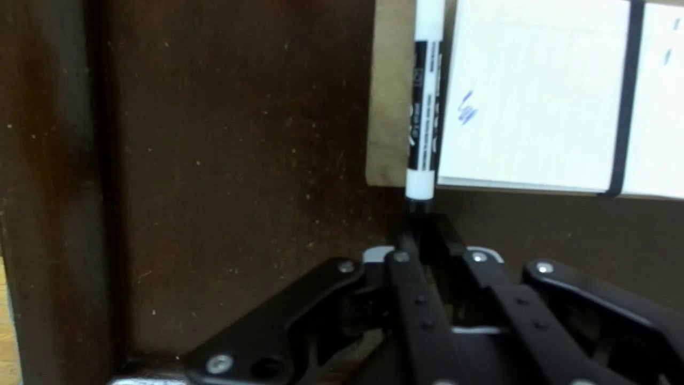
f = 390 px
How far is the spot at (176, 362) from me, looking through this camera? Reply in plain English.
The z-distance from the camera to the spot at (176, 362) is 20.4 cm.

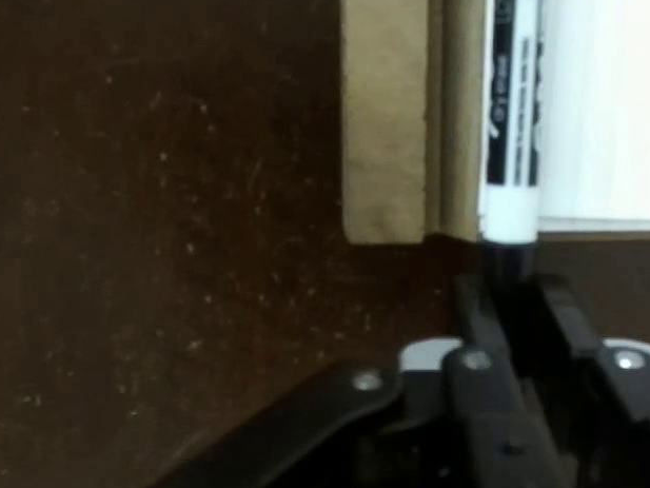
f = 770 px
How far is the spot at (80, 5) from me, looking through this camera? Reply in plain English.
The z-distance from the camera to the spot at (80, 5) is 17.5 cm.

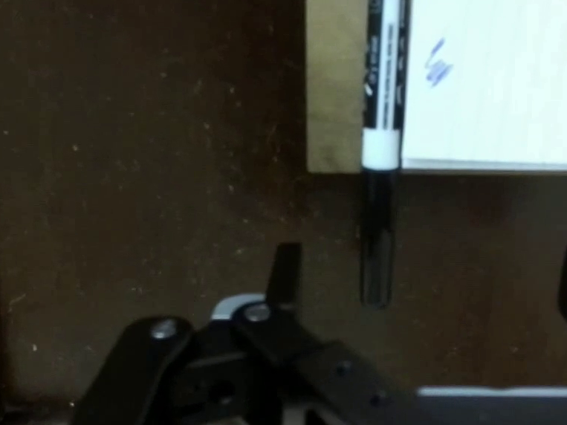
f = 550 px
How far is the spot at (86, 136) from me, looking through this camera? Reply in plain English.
The z-distance from the camera to the spot at (86, 136) is 18.5 cm.

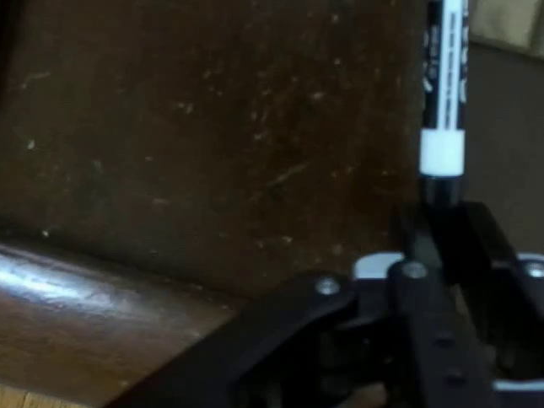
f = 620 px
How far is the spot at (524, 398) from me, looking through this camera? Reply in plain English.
The z-distance from the camera to the spot at (524, 398) is 9.2 cm.

